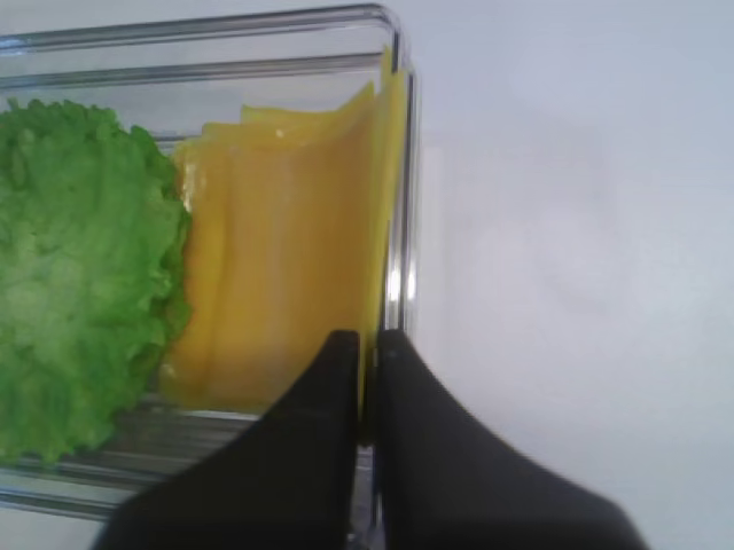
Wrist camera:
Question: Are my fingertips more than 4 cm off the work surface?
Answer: Yes

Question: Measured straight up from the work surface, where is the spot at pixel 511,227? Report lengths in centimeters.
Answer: It's 0.0 cm up.

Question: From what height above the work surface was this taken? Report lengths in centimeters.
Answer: It's 19.6 cm up.

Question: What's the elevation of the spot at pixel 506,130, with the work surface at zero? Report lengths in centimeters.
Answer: Its height is 0.0 cm.

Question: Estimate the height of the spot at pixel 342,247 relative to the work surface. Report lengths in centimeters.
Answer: It's 3.6 cm up.

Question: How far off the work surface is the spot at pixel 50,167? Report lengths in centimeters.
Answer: It's 3.5 cm up.

